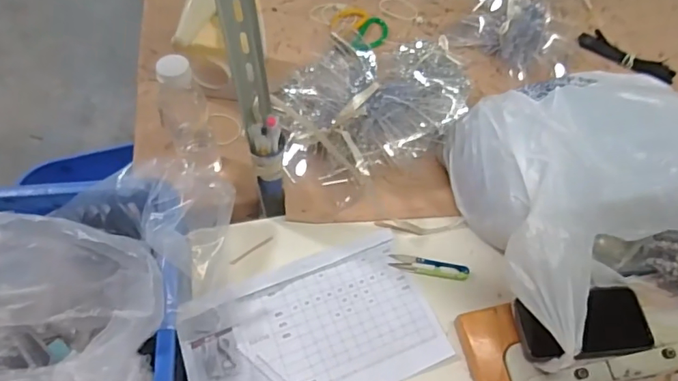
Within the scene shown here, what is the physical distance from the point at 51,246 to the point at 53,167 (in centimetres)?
95.9

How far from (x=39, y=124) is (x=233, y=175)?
1173 millimetres

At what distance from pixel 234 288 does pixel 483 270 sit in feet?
1.057

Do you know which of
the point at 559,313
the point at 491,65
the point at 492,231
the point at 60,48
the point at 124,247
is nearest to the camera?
the point at 559,313

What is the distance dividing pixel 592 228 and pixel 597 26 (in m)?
0.605

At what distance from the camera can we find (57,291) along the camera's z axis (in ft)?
1.976

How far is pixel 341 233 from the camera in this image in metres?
0.689

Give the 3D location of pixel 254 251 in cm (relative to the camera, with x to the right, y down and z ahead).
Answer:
(-11.1, 8.0, 66.5)

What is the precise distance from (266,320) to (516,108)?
0.430m

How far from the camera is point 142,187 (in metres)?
0.625

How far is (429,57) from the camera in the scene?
2.402 ft

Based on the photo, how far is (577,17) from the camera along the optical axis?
38.21 inches

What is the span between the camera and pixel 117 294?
1.993 feet

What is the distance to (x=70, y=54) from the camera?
1.811 m

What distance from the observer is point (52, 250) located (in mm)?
593

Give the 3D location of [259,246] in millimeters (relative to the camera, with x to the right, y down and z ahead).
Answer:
(-106, 74, 671)

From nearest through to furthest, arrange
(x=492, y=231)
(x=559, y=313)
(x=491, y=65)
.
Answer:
(x=559, y=313) → (x=492, y=231) → (x=491, y=65)

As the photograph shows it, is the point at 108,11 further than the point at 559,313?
Yes

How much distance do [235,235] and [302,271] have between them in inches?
4.00

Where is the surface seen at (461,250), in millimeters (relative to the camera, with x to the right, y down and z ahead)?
(165, 81, 680)

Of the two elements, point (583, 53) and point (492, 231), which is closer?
point (492, 231)

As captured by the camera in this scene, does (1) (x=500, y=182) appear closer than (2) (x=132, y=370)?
No

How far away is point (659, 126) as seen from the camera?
1.941ft
